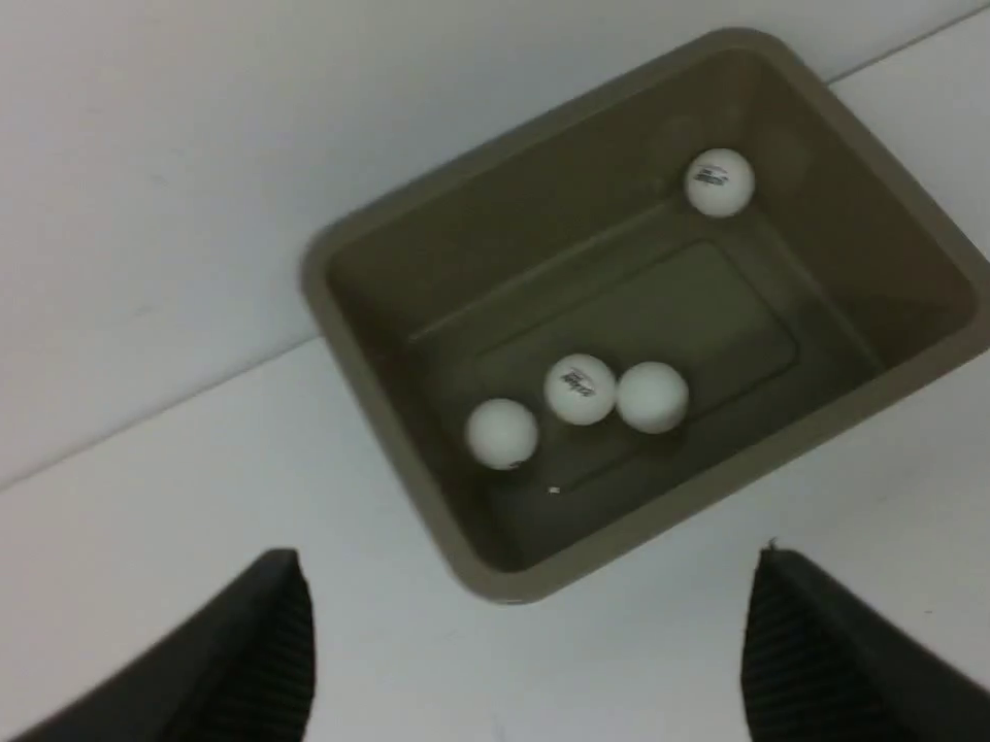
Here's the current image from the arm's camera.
Say the depth of the plain ball seen at (500, 424). [m] Answer in a sentence.
The camera depth at the plain ball seen at (500, 424) is 0.521 meters.

How far does the camera sit from the white table tennis ball seen at (720, 173)? [m] Answer in a sentence.
The range from the camera to the white table tennis ball seen at (720, 173) is 0.565 meters.

What would you say the width of the plain ball seen at (500, 424) is? [m] Answer in a sentence.
To grasp the plain ball seen at (500, 424), the gripper must open about 0.041 meters.

For my lab report, what is the width of the white table tennis ball seen at (720, 173)? [m] Answer in a sentence.
The white table tennis ball seen at (720, 173) measures 0.042 meters across.

